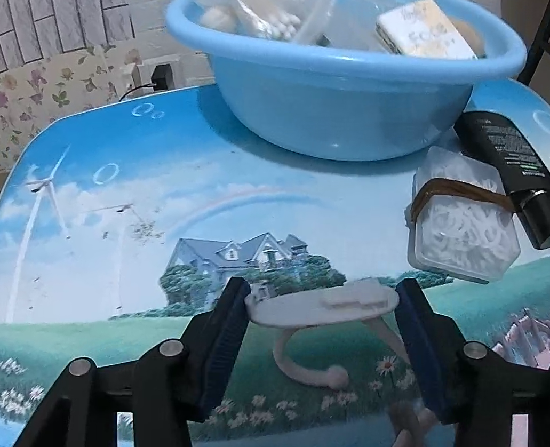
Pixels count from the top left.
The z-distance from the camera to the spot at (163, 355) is 7.6 cm.
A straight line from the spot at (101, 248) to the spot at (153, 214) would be 4.0 cm long.
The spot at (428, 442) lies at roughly 10.8 cm from the camera.
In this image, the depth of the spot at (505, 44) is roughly 15.4 cm.
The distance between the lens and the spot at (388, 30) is 16.7 cm.
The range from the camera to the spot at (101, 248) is 18.0 cm.
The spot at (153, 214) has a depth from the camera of 19.4 cm.
